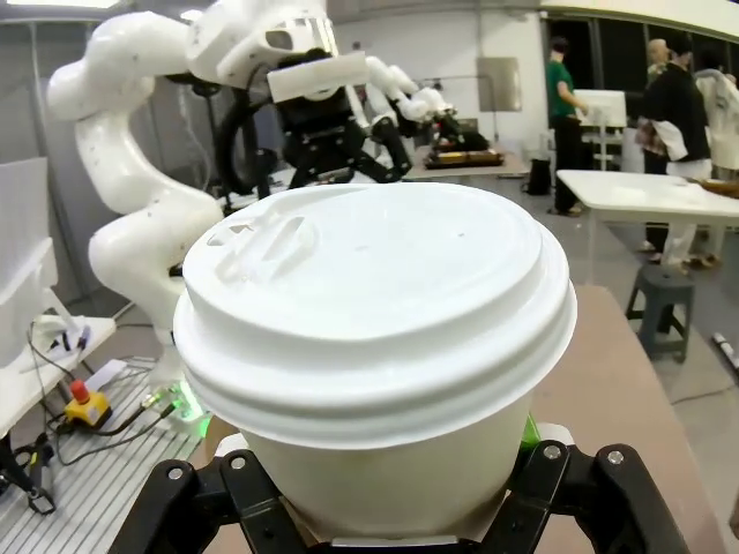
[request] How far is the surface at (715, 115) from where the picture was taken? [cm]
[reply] About 209.1 cm from the camera.
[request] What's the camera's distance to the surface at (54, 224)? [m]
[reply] Maybe 2.545 m.
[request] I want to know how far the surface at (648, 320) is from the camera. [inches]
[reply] The depth is 66.0 in.
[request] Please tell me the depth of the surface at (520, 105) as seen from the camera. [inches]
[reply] The surface at (520, 105) sits about 219.6 in away.
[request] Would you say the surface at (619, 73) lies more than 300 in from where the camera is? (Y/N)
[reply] N
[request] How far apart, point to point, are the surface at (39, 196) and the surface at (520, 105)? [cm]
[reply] About 614.8 cm, straight-line.
